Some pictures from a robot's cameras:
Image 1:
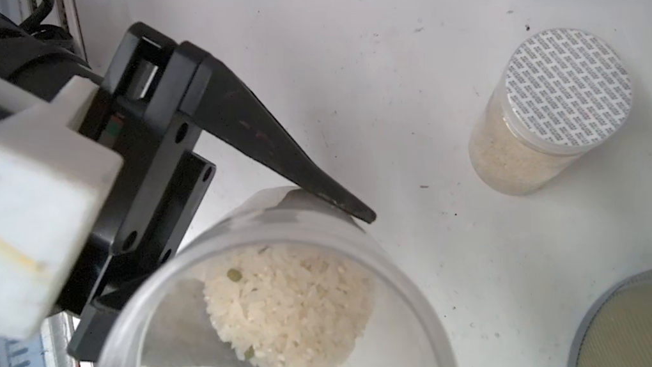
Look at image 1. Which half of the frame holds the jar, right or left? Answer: Right.
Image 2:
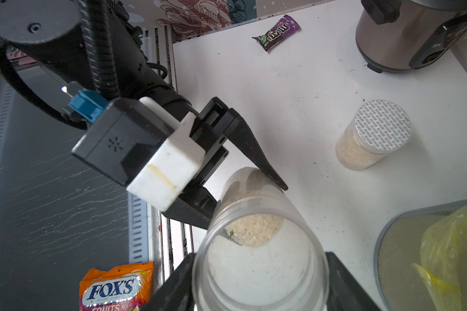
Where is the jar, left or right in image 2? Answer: Right.
